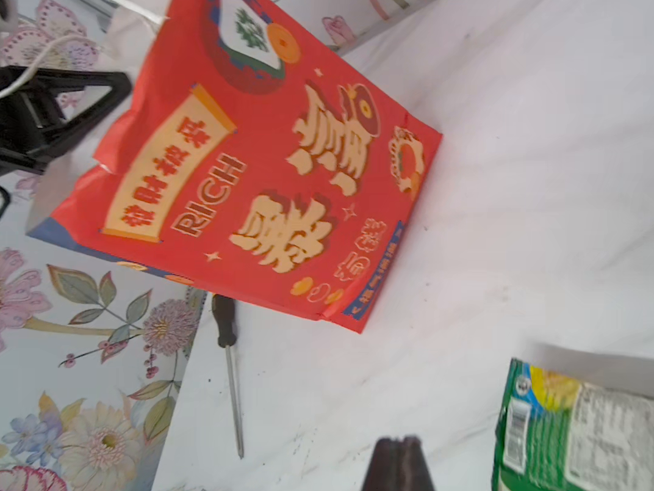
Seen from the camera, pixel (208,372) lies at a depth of 26.4 inches.
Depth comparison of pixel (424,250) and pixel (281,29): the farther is pixel (424,250).
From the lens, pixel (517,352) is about 10.8 inches away.
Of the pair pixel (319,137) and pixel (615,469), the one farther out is pixel (319,137).
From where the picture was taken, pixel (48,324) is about 27.5 inches away.
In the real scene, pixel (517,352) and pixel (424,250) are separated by 5.0 inches, point to point.
